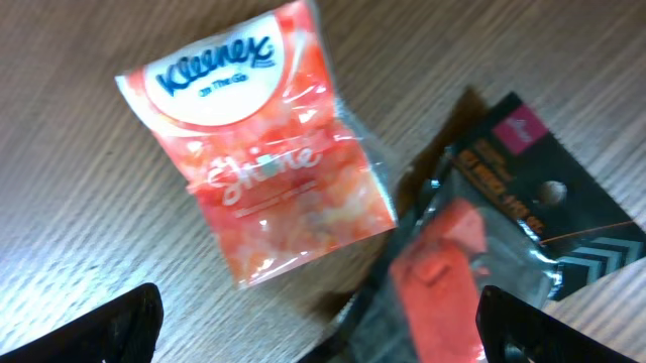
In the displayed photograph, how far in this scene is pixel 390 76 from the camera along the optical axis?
0.117 metres

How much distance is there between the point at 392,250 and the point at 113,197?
0.106m

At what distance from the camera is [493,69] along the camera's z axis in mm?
119

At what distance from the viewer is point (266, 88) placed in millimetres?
83

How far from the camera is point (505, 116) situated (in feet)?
0.379

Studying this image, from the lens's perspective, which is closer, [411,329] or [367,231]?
[367,231]

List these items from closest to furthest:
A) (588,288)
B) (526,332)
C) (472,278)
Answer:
(526,332) < (472,278) < (588,288)

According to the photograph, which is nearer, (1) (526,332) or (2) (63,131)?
(1) (526,332)

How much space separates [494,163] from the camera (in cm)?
11.8

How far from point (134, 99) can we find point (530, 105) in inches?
5.27

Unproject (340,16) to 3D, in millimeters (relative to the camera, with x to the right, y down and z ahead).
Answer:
(7, -56, 112)

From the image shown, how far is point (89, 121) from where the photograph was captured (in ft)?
0.372

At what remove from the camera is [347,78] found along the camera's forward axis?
0.116 metres

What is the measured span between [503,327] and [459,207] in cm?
4.6

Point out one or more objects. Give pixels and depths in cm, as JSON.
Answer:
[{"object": "black packet", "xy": [525, 192], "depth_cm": 11.9}, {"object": "tabletop", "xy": [91, 232], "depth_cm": 12.1}, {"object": "tissue pack", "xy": [260, 141], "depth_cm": 8.8}]

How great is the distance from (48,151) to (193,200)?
0.172ft

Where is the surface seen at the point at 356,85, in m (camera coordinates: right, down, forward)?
(0.013, -0.034, 0.117)

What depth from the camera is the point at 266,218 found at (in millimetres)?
92
